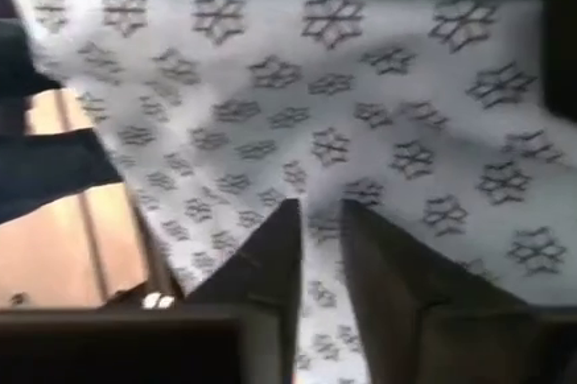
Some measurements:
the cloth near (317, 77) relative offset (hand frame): left: 0.1 inches, then up: 1.5 inches, then back: 0.3 inches
